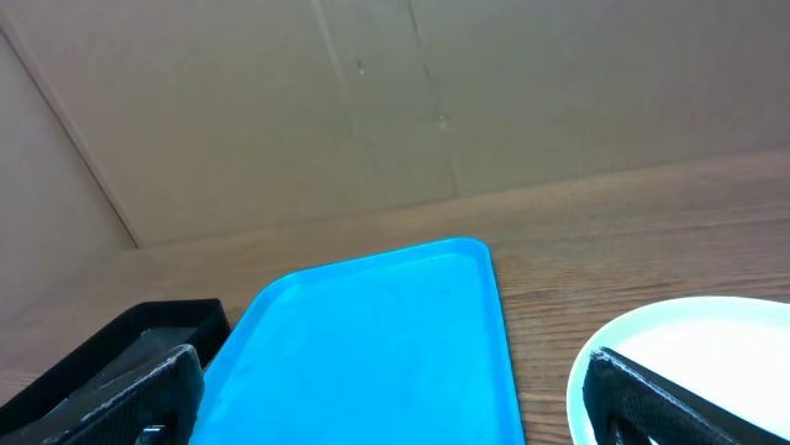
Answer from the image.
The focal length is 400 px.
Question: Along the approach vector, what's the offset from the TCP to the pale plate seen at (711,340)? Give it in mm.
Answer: Approx. 140 mm.

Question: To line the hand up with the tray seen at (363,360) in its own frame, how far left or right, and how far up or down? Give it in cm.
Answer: Move the gripper 2.7 cm left and 20.0 cm down.

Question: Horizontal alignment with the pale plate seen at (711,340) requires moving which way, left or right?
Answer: Pretty sure it's right.

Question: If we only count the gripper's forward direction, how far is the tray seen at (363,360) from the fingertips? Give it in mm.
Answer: That'd be 212 mm.

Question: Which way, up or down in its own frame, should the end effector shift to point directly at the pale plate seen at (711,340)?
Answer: It's down.

